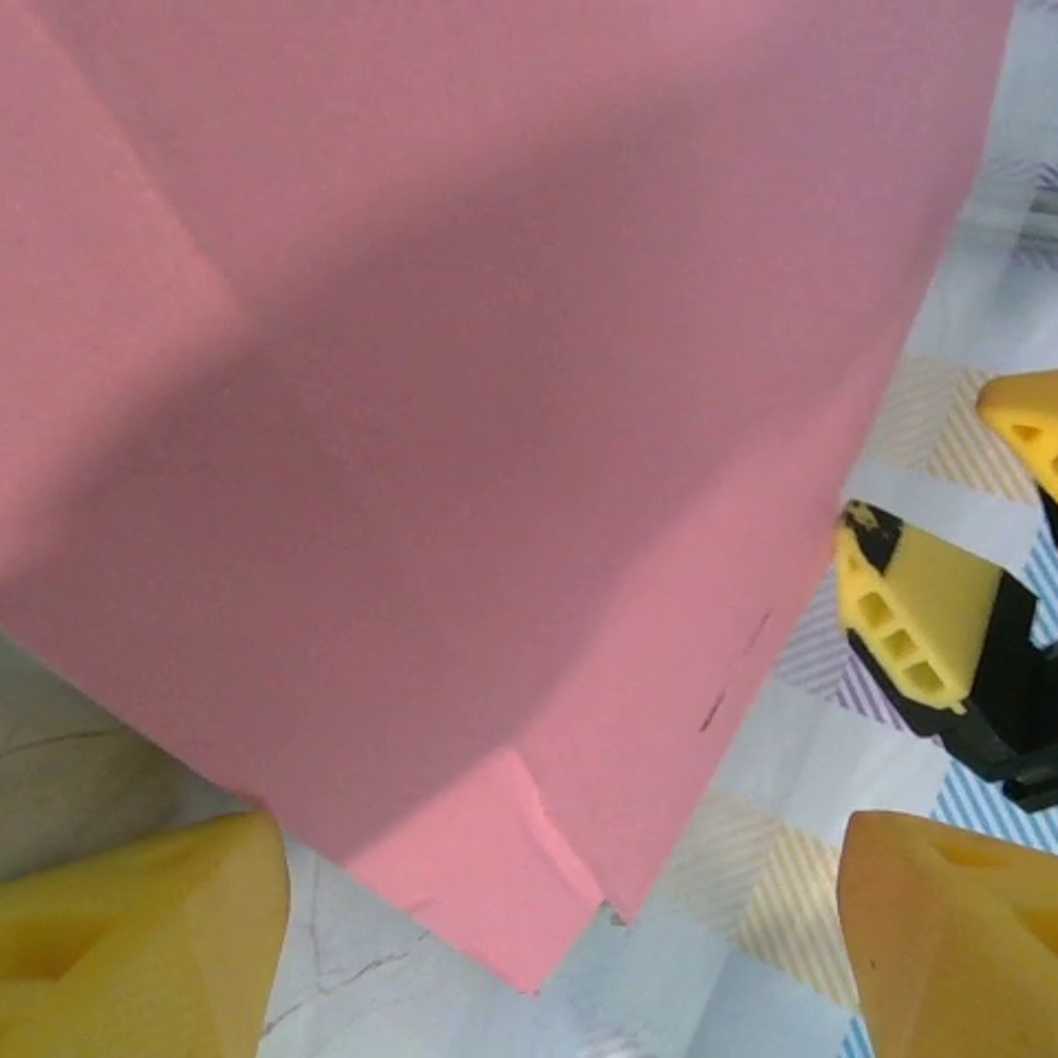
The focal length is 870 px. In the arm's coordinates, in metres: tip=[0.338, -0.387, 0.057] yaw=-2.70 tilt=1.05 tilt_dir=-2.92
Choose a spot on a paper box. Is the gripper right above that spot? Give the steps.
Paper box: pixel (503, 871)
Going straight down, the gripper lands at: (353, 751)
Gap right in the picture ≈ 0.027 m
Gap up in the picture ≈ -0.065 m
Picture right, in the arm's axes = (cos(yaw), sin(yaw)) = (cos(-2.70), sin(-2.70)) = (-0.904, -0.427)
Picture up, in the arm's axes = (-sin(yaw), cos(yaw)) = (0.427, -0.904)
Move = gap right × picture right + gap up × picture up = 0.027 × (-0.904, -0.427) + (-0.065) × (0.427, -0.904) = (-0.052, 0.047) m
New position = tip + move = (0.338, -0.387) + (-0.052, 0.047) = (0.286, -0.340) m
Length of the move = √((-0.052)² + 0.047²) = 0.070 m
Lined up (within 0.02 m)? 0.070 ≥ 0.02, so no
